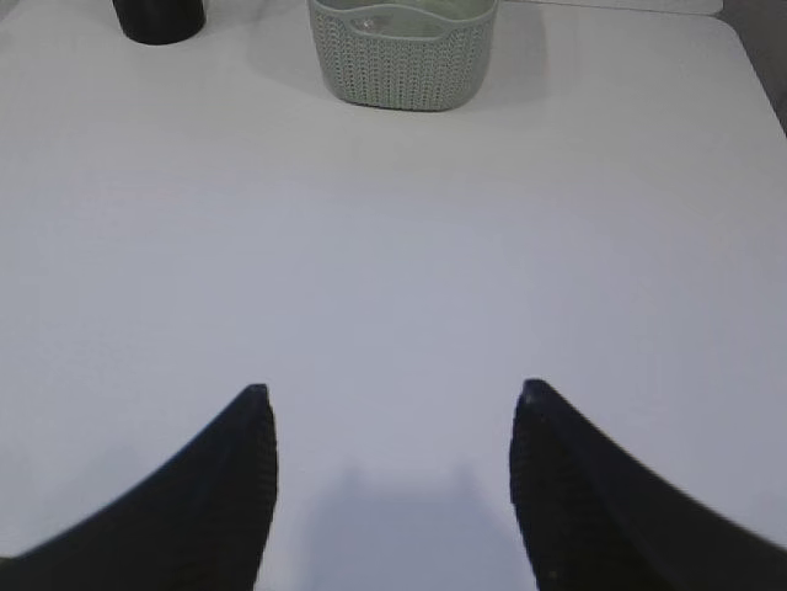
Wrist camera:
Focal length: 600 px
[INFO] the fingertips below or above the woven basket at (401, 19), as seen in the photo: below
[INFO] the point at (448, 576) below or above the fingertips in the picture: below
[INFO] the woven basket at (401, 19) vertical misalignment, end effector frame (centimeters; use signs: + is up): 6
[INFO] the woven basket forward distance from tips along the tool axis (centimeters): 39
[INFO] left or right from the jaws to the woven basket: right
